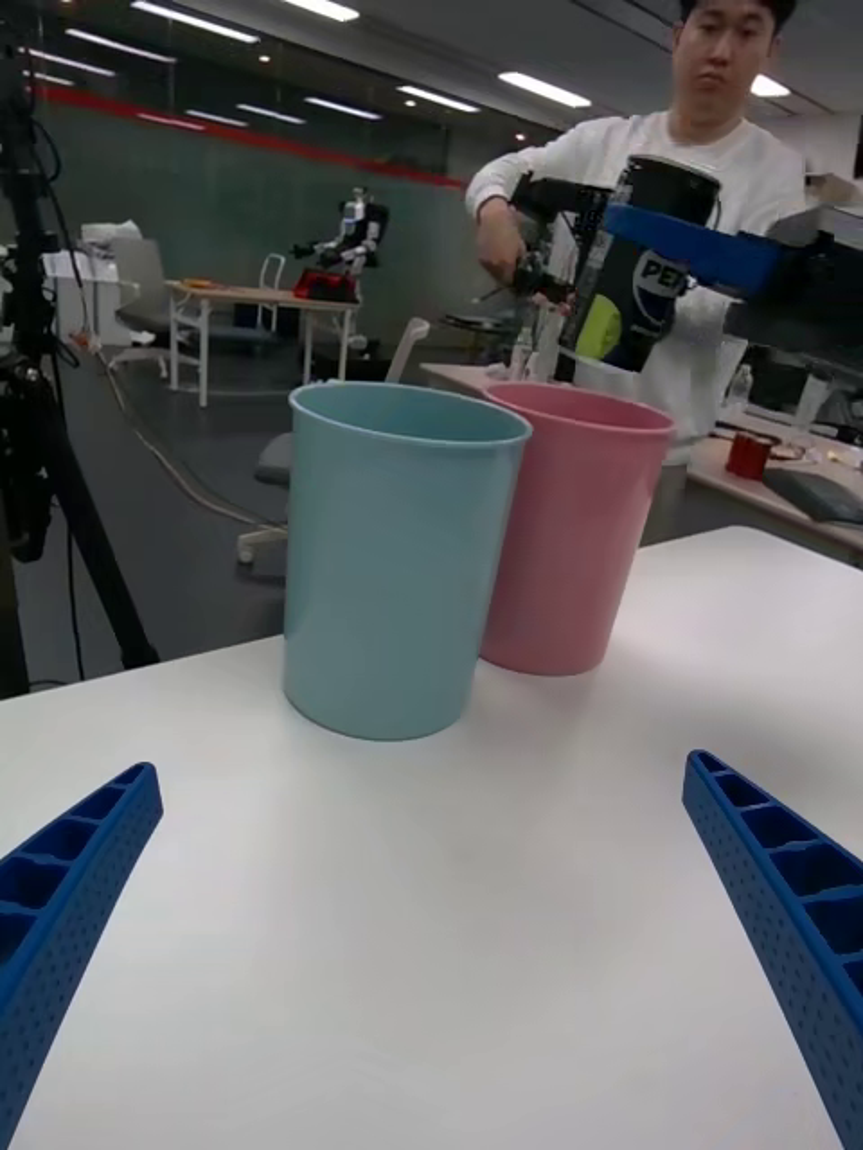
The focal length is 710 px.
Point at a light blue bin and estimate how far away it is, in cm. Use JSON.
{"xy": [396, 529], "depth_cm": 38.6}
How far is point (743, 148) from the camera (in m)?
1.07
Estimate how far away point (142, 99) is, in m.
4.55
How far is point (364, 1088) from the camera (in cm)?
26.5
